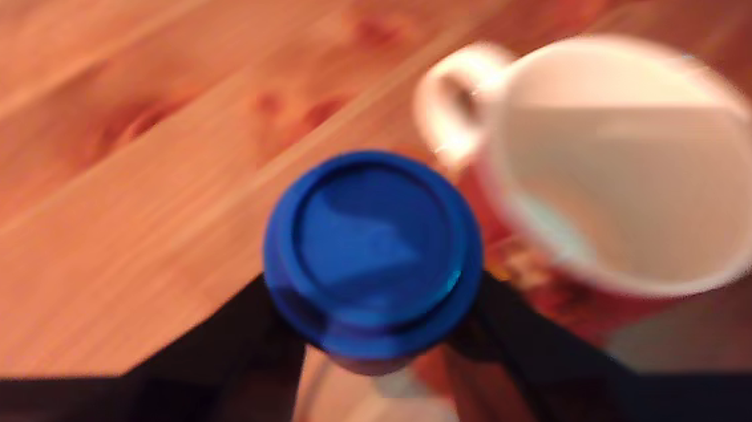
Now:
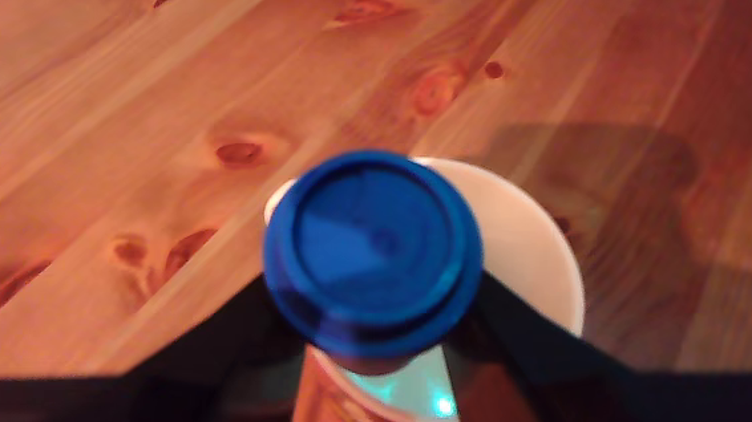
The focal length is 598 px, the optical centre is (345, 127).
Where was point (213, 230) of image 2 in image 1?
[348, 99]
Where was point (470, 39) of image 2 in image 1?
out of view
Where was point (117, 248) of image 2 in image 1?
[255, 99]
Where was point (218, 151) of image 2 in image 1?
[355, 28]
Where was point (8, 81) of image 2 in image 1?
out of view
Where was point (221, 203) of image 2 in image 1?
[357, 76]
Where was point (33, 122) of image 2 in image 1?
out of view
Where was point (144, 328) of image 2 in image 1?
[279, 175]
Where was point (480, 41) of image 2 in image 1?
out of view
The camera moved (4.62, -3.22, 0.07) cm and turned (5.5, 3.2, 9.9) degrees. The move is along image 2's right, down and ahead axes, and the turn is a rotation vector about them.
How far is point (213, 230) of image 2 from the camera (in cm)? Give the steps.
In image 1: (348, 99)
Lens distortion: small
Corrected for the turn = (348, 99) rotated by (-5.5, -3.2, -9.9) degrees = (315, 159)
Shift in x = 315 - 213 = 102 px
Pixels from centre = 315 - 345 = -30 px
Depth = (focal length × move right - pixels from centre × move ahead) / shift = (598 × 4.62 - (-30) × 0.07) / 102 = (2762.76 - (-2.1)) / 102 = 2764.86 / 102 = 27.1 cm
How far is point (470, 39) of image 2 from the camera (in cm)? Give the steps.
In image 1: out of view, so can't triangulate
Depth ≈ 35.6 cm
